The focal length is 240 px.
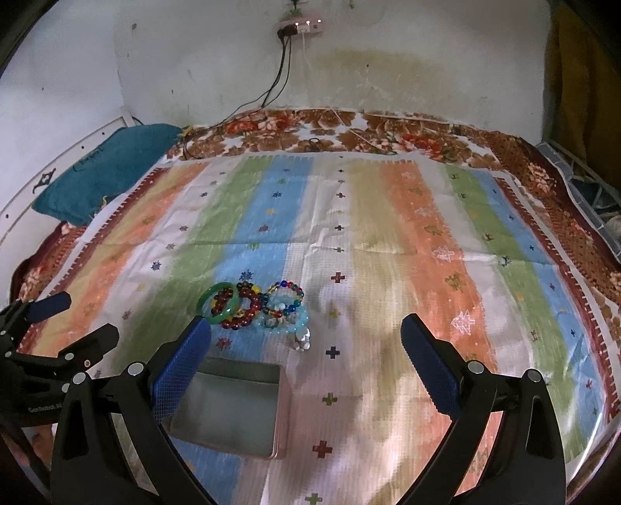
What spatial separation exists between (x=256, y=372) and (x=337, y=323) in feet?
0.41

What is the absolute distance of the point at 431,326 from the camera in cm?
28.4

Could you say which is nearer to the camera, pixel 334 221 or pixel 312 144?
pixel 334 221

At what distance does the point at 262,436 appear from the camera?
0.20 metres

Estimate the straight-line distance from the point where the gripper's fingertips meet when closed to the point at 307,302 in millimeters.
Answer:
198

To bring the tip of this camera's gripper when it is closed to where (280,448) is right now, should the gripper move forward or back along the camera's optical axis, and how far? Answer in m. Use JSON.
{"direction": "forward", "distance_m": 0.032}

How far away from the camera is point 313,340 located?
0.28m

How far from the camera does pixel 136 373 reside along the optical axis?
0.06m

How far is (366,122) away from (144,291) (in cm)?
85.2

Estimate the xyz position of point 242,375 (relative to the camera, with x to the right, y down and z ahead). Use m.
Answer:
(-0.074, 0.132, 0.230)

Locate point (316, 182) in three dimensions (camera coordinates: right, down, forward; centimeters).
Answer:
(1.6, -17.1, 55.5)

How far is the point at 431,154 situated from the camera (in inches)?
25.97

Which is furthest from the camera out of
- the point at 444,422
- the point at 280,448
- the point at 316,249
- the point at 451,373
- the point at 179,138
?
the point at 179,138

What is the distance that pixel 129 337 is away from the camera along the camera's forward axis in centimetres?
26.9

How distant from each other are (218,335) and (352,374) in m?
0.18

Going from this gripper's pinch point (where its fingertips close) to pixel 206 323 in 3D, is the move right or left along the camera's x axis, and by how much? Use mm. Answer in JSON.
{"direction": "left", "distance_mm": 51}

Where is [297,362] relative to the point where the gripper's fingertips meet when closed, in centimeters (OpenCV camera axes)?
(-1.6, 9.2, 13.4)

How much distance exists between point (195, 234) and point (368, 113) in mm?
760

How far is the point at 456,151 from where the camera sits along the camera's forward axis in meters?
0.66

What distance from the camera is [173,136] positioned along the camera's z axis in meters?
0.82

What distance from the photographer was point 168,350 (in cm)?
7.7

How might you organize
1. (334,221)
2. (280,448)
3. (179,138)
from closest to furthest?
(280,448), (334,221), (179,138)

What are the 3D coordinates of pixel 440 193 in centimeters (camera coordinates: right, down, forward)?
(32.6, -15.0, 51.9)

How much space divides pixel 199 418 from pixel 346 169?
61.6cm

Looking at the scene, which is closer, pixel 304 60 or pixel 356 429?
pixel 356 429

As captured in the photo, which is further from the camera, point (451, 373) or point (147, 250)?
point (147, 250)

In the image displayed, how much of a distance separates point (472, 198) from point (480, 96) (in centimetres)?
60.2
